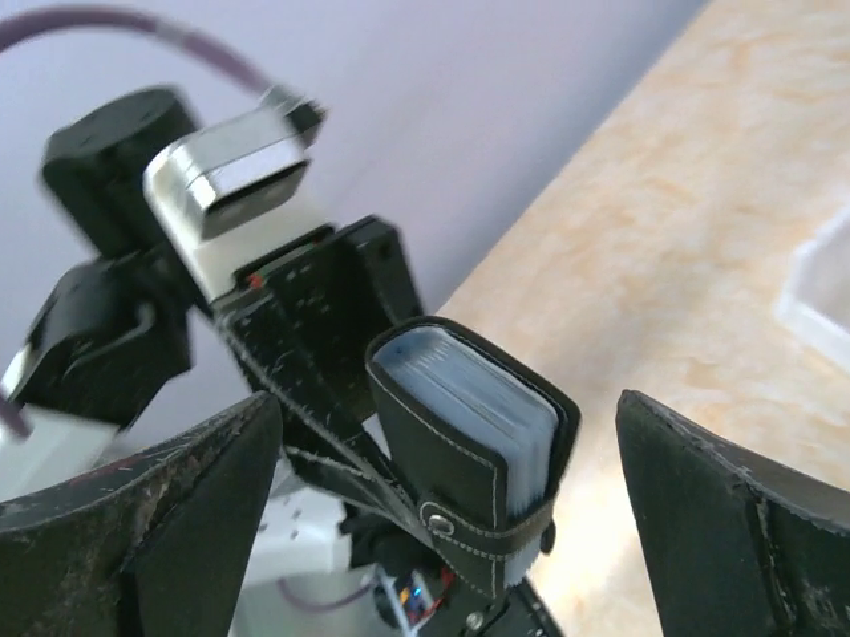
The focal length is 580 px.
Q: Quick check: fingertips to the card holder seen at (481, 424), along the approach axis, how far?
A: 8 millimetres.
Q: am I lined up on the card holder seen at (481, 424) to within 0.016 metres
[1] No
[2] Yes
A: 1
